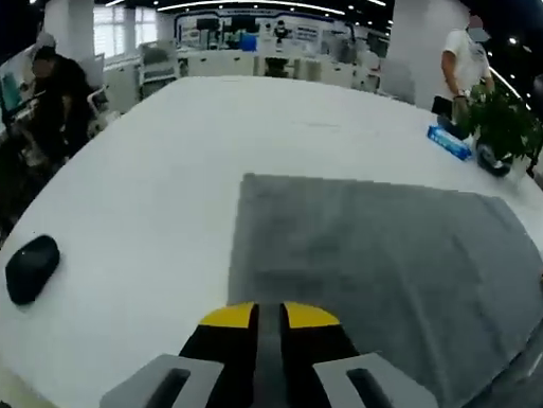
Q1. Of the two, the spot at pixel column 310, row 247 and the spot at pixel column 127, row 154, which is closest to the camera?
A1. The spot at pixel column 310, row 247.

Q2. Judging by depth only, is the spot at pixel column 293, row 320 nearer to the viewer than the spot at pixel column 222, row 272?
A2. Yes.

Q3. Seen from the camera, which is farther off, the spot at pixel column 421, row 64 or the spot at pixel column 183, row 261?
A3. The spot at pixel column 421, row 64.

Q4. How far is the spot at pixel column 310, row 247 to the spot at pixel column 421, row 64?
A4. 378.8 centimeters.

